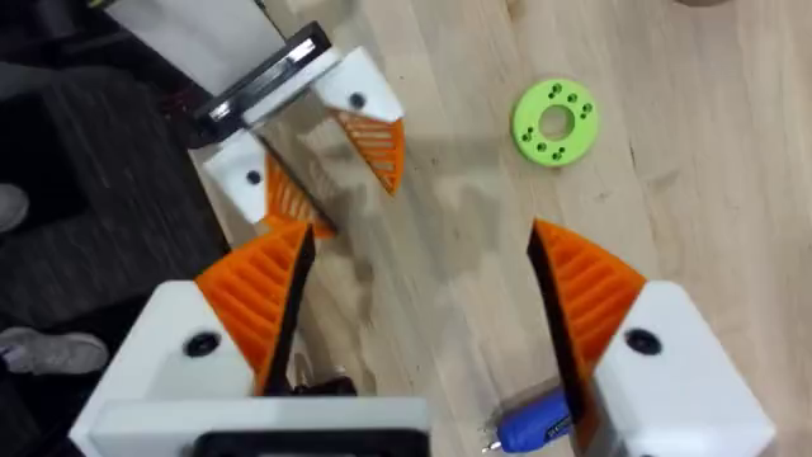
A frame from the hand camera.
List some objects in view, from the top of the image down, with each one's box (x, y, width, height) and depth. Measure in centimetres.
1. green plastic ring: [511, 79, 88, 89]; 47.7 cm
2. gray shoe: [0, 183, 29, 51]; 128.0 cm
3. gray shoe: [0, 328, 109, 46]; 126.6 cm
4. blue screwdriver: [482, 388, 90, 65]; 52.9 cm

